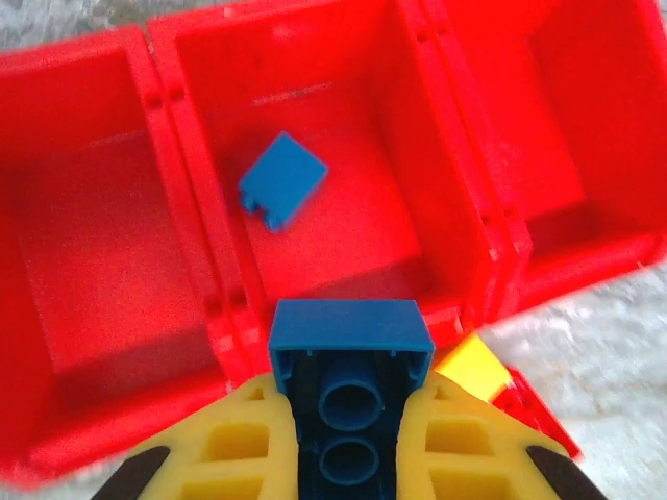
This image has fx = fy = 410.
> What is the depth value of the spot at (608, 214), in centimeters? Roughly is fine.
~26 cm.
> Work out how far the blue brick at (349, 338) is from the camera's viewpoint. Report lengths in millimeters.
~76 mm.
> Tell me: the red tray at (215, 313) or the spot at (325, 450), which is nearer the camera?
The spot at (325, 450).
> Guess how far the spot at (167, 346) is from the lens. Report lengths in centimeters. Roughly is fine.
~23 cm.
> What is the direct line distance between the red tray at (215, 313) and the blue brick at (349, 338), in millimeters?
~100 mm.
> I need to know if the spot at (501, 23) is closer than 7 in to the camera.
Nope.
